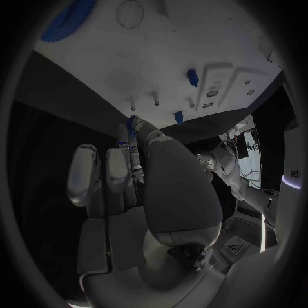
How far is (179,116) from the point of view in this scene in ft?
0.656

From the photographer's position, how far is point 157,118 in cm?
21.7

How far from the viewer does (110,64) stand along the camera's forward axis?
0.072m

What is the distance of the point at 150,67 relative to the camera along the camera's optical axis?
91mm

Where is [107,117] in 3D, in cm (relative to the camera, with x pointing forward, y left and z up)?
(16.2, 9.9, 6.2)

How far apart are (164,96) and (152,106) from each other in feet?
0.100

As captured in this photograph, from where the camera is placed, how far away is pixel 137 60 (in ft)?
0.260

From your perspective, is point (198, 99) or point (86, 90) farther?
point (198, 99)

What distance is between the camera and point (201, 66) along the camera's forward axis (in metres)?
0.091

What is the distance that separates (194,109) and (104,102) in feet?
0.667

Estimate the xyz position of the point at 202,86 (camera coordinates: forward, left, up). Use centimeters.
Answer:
(12.1, -8.6, 9.5)

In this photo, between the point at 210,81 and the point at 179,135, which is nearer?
the point at 210,81

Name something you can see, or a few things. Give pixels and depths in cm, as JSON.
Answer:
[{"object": "small upright pegs", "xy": [154, 97], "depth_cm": 13.5}]

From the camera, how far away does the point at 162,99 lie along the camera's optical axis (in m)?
0.155

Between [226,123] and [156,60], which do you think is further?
[226,123]

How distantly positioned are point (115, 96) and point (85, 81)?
0.168 ft

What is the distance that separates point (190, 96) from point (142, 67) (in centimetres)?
11.0

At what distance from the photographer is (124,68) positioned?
0.275 feet
